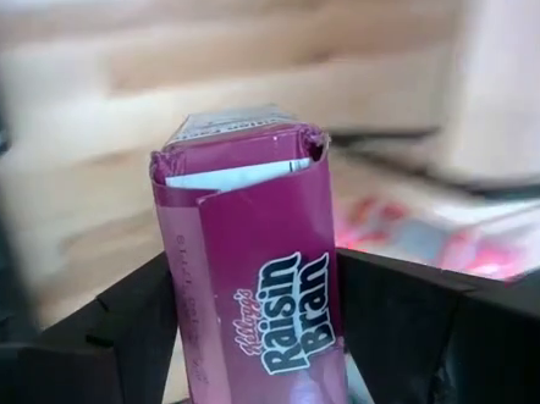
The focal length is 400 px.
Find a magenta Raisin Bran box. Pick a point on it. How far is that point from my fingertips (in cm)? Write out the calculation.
Where the fingertips would meet: at (251, 267), depth ≈ 11.0 cm
Magenta Raisin Bran box: at (254, 280), depth ≈ 8.2 cm
Forward = object depth - fingertip depth = 8.2 - 11.0 = -2.8 cm
Right of the fingertips ≈ -0.2 cm
Down from the fingertips ≈ -0.2 cm
Total distance = √(forward² + right² + down²) = √((-2.8)² + (-0.2)² + (-0.2)²) = 2.8 cm
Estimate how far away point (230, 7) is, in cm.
30.8
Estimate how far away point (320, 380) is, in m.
0.089
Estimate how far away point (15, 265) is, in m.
0.290
